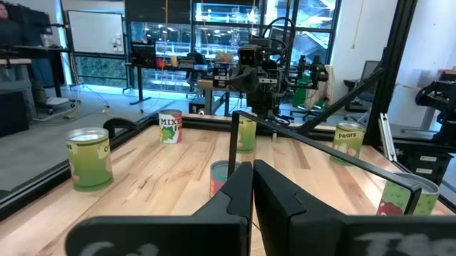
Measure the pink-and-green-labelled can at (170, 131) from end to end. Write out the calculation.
Physical span ≈ 9.5 cm
Edges: (170, 109), (170, 143)
Span in the image = 143 - 109 = 34 px
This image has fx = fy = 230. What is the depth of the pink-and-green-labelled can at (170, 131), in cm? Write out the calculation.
Depth = focal length × physical span / span in the image = 230 × 9.5 / 34 = 64.3 cm
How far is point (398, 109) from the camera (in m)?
3.99
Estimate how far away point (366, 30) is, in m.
4.43
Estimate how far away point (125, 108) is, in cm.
409.1
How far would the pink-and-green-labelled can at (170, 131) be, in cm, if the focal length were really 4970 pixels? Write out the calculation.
Depth = focal length × physical span / span in the image = 4970 × 9.5 / 34 = 1388.7 cm
